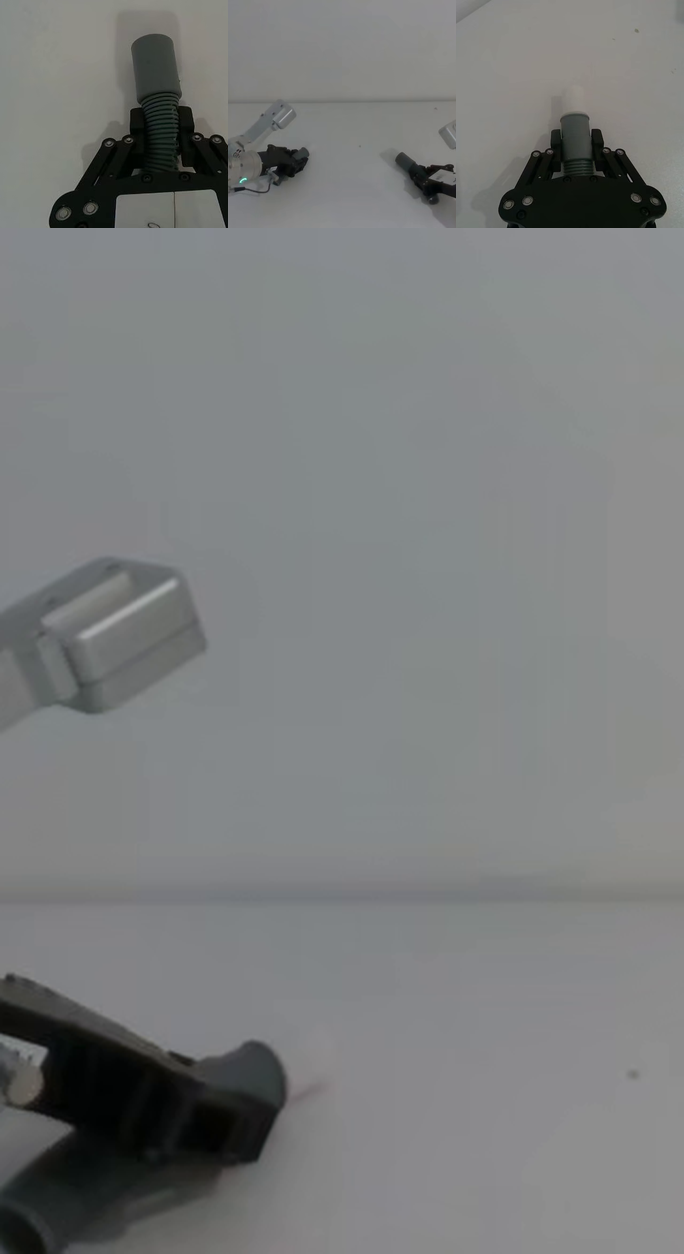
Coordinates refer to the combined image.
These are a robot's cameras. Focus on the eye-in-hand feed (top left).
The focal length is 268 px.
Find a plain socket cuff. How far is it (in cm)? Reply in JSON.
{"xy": [155, 67], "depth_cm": 17.5}
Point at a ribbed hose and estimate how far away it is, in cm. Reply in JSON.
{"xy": [162, 128], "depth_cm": 16.4}
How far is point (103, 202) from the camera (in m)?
0.107
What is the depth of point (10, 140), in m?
0.186
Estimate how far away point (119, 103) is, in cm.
19.5
